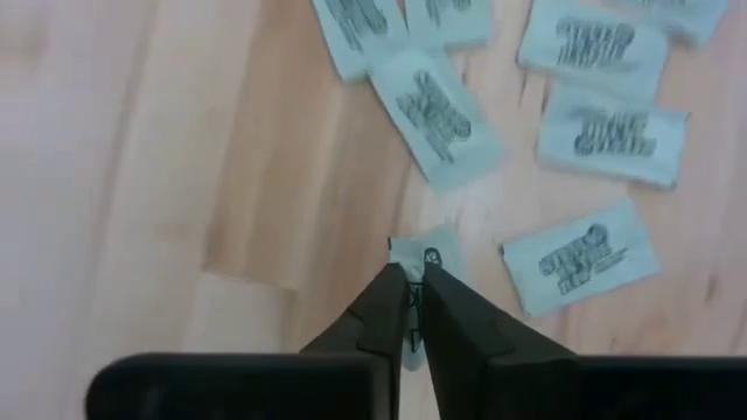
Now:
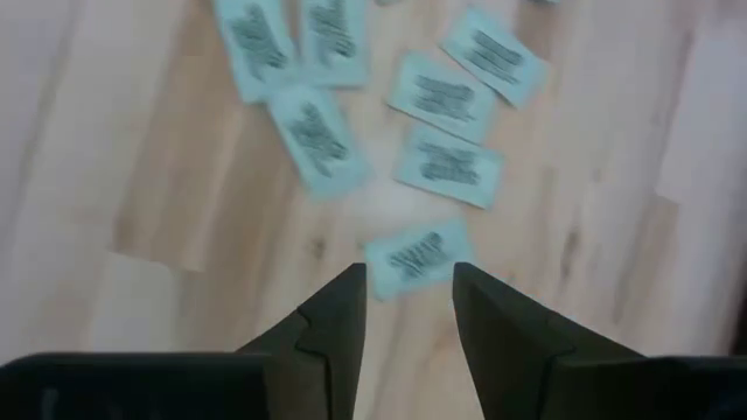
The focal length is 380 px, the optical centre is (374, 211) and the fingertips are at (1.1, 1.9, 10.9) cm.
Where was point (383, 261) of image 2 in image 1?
[532, 267]
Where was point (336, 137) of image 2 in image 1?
[458, 109]
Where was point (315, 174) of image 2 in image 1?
[434, 159]
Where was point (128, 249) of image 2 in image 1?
[222, 268]
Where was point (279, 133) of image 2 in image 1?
[387, 112]
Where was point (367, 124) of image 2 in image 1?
[495, 90]
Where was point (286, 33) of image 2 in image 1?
out of view
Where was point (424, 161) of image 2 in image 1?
[575, 131]
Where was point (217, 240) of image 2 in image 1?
[322, 252]
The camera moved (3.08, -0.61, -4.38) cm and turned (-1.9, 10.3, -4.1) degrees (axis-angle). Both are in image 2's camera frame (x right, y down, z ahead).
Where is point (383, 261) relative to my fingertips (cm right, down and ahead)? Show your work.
In image 1: (532, 267)
Lens distortion: small
Without the rotation = (532, 267) rotated by (1.9, -10.3, 4.1) degrees = (453, 260)
Disparity in x = 453 − 383 = 70 px
Pixels from centre = 453 − 374 = 79 px
Depth = (focal length × move right − pixels from centre × move ahead) ÷ disparity = (380 × 3.08 − 79 × (-4.38)) ÷ 70 = (1170.4 − (-346.02)) ÷ 70 = 1516.42 ÷ 70 = 21.7 cm
Right of the camera = (x − centre x) × depth ÷ focal length = (383 − 374) × 21.7 ÷ 380 = 0.5 cm
Down from the camera = (y − centre y) × depth ÷ focal length = (261 − 211) × 21.7 ÷ 380 = 2.9 cm
From the fingertips = (right, down, depth) − fingertips = (0.5, 2.9, 21.7) − (1.1, 1.9, 10.9) = (-0.6, 1.0, 10.8) cm
Would closing now pinch that exact spot? no
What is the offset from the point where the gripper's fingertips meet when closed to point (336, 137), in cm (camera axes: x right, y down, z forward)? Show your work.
In image 1: (458, 109)
Lens distortion: small
Without the rotation = (458, 109) rotated by (1.9, -10.3, 4.1) degrees = (396, 102)
Disparity in x = 396 − 336 = 60 px
Pixels from centre = 396 − 374 = 22 px
Depth = (focal length × move right − pixels from centre × move ahead) ÷ disparity = (380 × 3.08 − 22 × (-4.38)) ÷ 60 = (1170.4 − (-96.36)) ÷ 60 = 1266.76 ÷ 60 = 21.1 cm
Right of the camera = (x − centre x) × depth ÷ focal length = (336 − 374) × 21.1 ÷ 380 = -2.1 cm
Down from the camera = (y − centre y) × depth ÷ focal length = (137 − 211) × 21.1 ÷ 380 = -4.1 cm
From the fingertips = (right, down, depth) − fingertips = (-2.1, -4.1, 21.1) − (1.1, 1.9, 10.9) = (-3.2, -6.0, 10.2) cm
Would closing now pinch that exact spot? no
